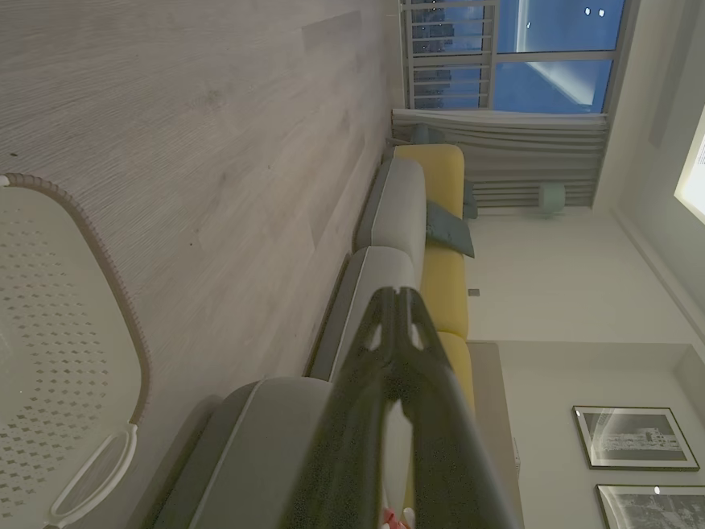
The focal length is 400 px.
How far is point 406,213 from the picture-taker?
232.7 cm

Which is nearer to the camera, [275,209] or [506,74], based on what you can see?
[275,209]

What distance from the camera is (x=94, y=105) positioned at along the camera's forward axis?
610mm

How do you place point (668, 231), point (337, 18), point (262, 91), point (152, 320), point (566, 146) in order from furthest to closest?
point (566, 146)
point (668, 231)
point (337, 18)
point (262, 91)
point (152, 320)

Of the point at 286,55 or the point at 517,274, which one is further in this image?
the point at 517,274

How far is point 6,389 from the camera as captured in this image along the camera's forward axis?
0.49 meters

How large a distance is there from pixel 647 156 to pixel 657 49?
3.190ft

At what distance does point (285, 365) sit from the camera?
4.356 ft

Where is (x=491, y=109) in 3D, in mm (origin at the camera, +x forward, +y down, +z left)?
(3868, -1605, -1423)

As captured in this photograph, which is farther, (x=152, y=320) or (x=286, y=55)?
(x=286, y=55)

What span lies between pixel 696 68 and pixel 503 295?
2.54m

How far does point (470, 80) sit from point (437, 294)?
8.120ft

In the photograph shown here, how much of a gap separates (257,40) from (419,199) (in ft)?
5.60

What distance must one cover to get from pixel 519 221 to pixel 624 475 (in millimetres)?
2557

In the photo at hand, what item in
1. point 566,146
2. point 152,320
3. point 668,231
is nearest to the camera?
point 152,320

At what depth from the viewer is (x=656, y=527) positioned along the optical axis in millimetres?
1839

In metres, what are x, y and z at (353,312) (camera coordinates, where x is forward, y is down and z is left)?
(1.667, 0.201, -0.005)

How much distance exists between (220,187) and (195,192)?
9.7 centimetres

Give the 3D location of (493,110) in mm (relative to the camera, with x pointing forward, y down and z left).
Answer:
(3873, -1600, -1451)

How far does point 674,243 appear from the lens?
296.7 cm

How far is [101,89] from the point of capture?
0.62 meters

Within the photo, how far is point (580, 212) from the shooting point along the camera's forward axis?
3991 millimetres

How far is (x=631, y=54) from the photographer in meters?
3.14
